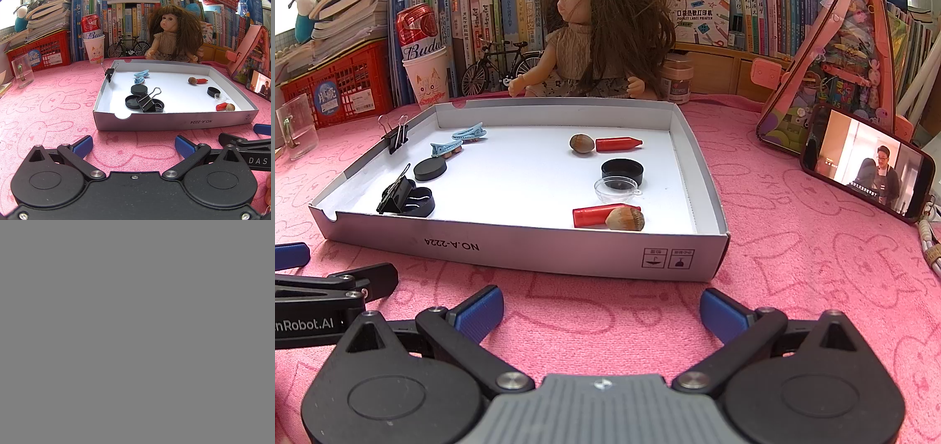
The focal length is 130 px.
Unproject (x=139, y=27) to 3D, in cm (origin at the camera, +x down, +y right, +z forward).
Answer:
(-32.0, 1.8, 43.8)

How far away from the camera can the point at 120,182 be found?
2.14 inches

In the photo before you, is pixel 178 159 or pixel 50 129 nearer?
pixel 178 159

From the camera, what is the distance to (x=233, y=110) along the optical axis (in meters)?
0.191

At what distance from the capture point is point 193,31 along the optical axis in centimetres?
31.4

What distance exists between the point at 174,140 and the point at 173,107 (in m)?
0.075

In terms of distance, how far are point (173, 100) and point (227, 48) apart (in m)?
0.540

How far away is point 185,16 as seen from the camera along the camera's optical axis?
0.295m

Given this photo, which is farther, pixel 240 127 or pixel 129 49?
pixel 129 49

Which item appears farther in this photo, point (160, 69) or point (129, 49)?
point (129, 49)

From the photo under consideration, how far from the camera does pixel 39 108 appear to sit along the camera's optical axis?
0.209 m

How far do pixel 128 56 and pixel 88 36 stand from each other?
179 millimetres

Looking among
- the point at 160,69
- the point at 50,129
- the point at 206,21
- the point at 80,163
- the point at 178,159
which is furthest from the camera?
the point at 206,21

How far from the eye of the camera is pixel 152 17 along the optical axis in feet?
1.202

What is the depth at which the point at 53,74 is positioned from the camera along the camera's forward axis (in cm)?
36.5

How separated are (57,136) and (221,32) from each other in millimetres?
699

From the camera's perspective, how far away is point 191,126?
0.167 meters

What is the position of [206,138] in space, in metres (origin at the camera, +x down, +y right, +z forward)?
(0.046, 0.105, 0.159)

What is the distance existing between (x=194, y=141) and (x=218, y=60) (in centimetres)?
51.0

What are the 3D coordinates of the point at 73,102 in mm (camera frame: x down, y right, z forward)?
(-9, -118, 226)

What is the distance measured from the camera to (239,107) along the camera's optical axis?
0.217m

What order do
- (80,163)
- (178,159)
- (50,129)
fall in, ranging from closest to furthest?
(80,163), (178,159), (50,129)

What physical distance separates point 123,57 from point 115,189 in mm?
473
